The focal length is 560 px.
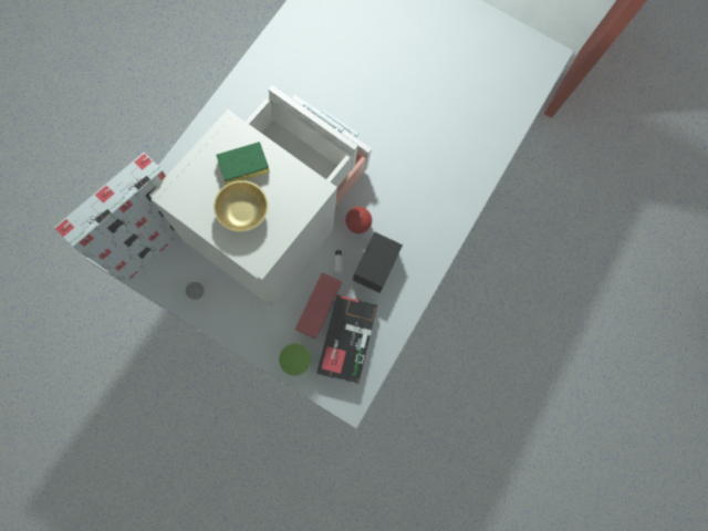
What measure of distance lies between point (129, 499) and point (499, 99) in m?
1.654

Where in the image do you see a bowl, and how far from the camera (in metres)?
[240,206], 1.020 metres

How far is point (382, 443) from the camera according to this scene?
1892 mm

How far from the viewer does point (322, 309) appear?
4.007 ft

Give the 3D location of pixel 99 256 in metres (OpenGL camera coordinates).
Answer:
(-0.483, 0.018, -1.052)

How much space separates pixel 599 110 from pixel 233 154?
1810mm

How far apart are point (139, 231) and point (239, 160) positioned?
26.5 centimetres

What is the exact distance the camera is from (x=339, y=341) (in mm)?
1194

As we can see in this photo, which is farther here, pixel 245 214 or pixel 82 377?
pixel 82 377

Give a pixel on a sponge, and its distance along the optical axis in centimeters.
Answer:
[242, 163], 102.0 centimeters

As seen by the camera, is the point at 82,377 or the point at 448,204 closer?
the point at 448,204

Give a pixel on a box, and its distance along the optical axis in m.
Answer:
(377, 262), 1.215 m

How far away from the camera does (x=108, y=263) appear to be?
1.105 m

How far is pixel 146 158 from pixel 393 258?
53.9 cm

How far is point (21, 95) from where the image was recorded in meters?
2.123

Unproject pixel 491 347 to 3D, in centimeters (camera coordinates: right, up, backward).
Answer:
(49.6, -29.7, -200.1)

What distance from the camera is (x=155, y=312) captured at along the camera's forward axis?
1951 millimetres

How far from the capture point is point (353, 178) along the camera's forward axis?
126.5cm

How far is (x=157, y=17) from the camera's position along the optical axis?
2250 mm
